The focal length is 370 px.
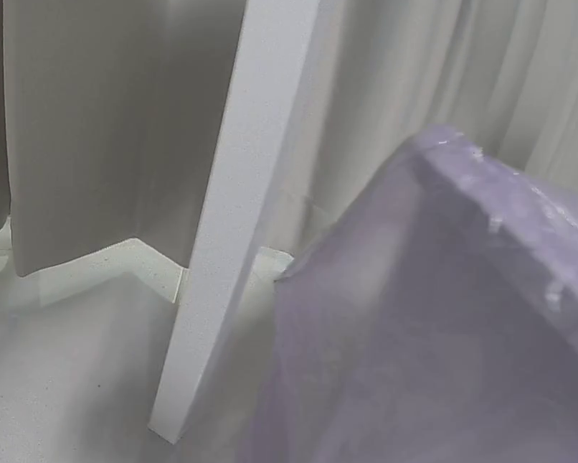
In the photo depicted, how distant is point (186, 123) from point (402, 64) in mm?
230

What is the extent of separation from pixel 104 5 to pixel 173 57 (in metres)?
0.084

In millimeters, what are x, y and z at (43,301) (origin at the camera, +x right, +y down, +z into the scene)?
(-234, 64, 303)

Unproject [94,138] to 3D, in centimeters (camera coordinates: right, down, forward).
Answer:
(-15.9, -8.7, 29.1)

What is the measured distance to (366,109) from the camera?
1.340 ft

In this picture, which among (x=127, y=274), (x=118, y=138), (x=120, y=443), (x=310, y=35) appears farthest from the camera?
(x=127, y=274)

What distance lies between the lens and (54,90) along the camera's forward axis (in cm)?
23.0

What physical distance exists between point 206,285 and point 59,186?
0.627 feet

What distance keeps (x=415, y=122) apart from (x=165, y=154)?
0.283 m

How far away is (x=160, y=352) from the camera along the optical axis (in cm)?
31.5

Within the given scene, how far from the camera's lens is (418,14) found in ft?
1.233

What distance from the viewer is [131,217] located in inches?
14.90

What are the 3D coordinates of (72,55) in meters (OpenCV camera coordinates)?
(-0.144, -0.138, 0.234)

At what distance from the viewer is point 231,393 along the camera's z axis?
0.309 meters

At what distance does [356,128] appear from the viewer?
41.7cm

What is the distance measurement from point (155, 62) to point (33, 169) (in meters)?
0.152

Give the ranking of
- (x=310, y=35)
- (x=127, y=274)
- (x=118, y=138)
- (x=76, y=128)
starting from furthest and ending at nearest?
(x=127, y=274), (x=118, y=138), (x=76, y=128), (x=310, y=35)

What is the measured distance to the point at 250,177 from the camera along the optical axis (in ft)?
0.480

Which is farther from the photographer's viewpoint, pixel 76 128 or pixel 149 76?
pixel 149 76

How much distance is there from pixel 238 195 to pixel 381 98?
1.005ft

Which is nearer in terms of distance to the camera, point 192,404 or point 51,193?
point 192,404

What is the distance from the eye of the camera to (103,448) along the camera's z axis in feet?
0.687

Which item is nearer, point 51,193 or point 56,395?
point 56,395
